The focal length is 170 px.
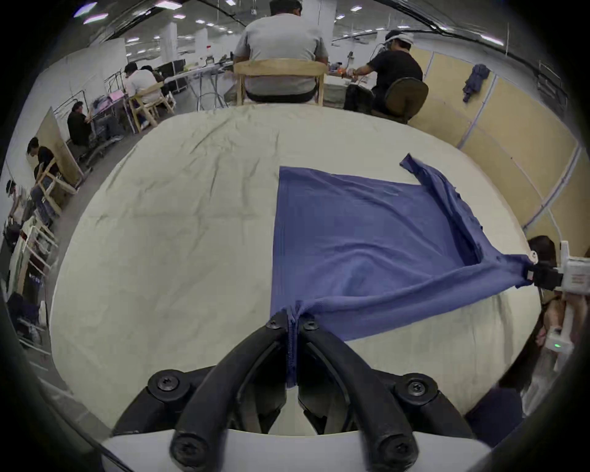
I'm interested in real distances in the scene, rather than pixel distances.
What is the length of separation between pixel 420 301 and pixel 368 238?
0.437ft

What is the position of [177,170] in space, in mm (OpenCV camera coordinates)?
(-292, -166, 351)

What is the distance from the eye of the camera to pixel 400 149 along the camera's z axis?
494 millimetres

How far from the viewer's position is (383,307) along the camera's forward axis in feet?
0.689

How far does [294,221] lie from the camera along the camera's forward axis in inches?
11.28

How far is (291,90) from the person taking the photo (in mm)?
727

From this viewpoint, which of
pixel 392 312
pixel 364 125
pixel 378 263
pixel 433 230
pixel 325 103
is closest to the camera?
pixel 392 312

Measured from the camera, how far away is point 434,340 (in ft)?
0.606

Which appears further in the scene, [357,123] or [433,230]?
[357,123]

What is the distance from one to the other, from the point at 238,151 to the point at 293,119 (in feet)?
0.947

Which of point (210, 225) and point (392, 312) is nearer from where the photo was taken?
point (392, 312)

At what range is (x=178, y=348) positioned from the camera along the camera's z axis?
0.549ft

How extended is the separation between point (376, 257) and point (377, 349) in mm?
133

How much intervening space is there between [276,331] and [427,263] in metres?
0.286

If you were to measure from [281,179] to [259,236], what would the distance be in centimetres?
14.2

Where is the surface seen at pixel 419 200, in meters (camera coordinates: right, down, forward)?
(0.297, -0.086, 0.345)

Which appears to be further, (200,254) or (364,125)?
(364,125)

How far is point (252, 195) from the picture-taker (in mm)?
314

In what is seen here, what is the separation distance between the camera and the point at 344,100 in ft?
4.585

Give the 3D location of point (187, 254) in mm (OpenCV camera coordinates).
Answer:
(-168, 28, 240)

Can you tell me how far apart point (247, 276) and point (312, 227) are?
128 millimetres

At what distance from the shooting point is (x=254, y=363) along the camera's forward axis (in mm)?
61

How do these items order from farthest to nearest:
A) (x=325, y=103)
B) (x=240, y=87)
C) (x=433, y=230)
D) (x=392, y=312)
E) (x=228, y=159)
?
(x=325, y=103), (x=240, y=87), (x=228, y=159), (x=433, y=230), (x=392, y=312)
